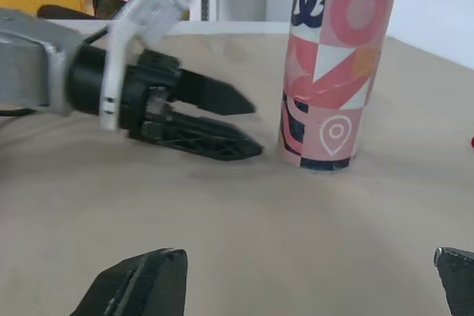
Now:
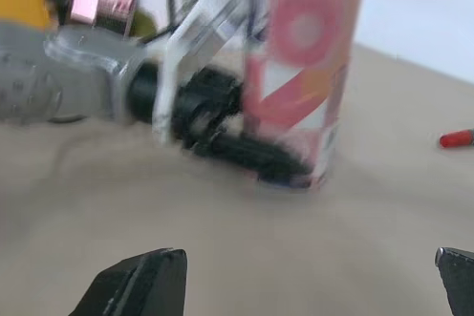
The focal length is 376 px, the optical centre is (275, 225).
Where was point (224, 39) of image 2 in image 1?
moved
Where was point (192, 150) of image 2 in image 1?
moved
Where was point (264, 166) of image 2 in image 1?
moved
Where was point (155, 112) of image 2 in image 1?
moved
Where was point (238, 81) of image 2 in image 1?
moved
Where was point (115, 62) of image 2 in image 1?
moved
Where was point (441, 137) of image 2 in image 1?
out of view
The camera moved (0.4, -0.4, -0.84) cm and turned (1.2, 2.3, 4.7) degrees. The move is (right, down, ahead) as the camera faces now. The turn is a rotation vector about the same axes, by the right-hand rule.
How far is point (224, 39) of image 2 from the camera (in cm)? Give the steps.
Same point in image 1: it moved, so can't triangulate
Depth ≈ 24.4 cm
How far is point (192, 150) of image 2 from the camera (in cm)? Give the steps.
Same point in image 1: it moved, so can't triangulate
Depth ≈ 27.2 cm
